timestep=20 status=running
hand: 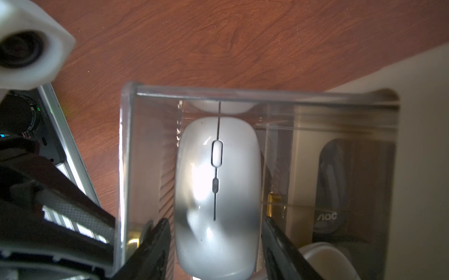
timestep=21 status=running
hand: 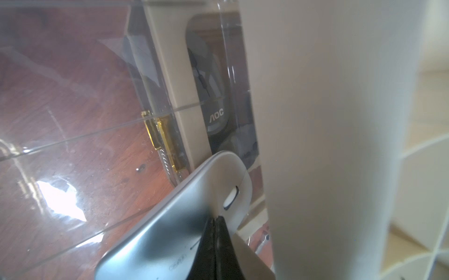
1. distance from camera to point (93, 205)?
about 214 mm
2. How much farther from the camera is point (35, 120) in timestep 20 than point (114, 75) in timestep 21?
80 mm
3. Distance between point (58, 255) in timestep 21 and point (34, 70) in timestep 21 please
about 213 mm
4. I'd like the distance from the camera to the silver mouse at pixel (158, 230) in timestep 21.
about 88 mm
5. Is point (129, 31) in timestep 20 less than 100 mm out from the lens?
no
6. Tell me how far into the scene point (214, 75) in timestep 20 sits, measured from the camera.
about 274 mm
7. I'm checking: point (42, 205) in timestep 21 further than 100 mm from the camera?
yes
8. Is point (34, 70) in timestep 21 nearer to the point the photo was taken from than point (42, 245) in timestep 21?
yes
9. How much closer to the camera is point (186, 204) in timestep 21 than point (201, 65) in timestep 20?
179 mm
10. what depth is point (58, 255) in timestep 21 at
about 204 mm
